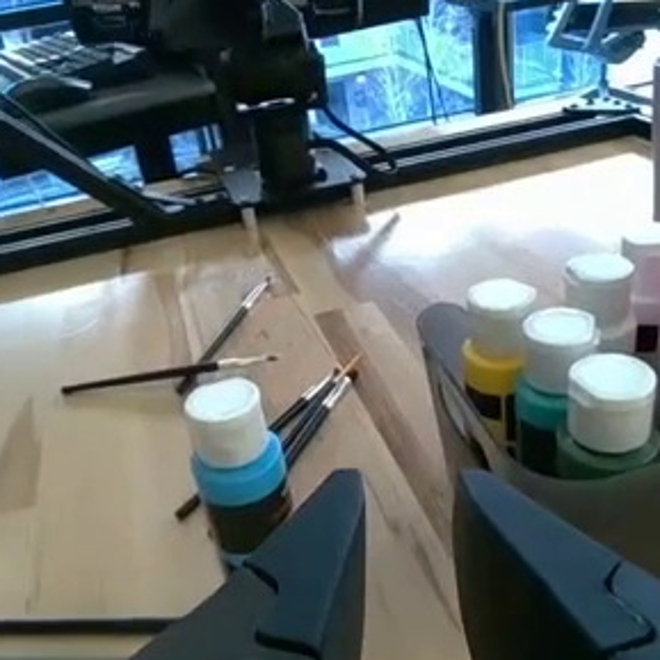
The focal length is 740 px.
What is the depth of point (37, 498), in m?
0.387
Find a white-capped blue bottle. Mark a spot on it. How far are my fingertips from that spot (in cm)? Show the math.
Where the fingertips would meet: pixel (419, 494), depth: about 10.9 cm
White-capped blue bottle: pixel (238, 467), depth: about 26.2 cm
Ahead = object depth - fingertip depth = 26.2 - 10.9 = 15.3 cm
Right of the fingertips: about -4.9 cm
Down from the fingertips: about 1.7 cm
Distance = sqrt(ahead^2 + right^2 + down^2) = sqrt(15.3^2 + (-4.9)^2 + 1.7^2) = 16.2 cm
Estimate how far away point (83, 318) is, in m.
0.568
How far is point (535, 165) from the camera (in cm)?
74.4
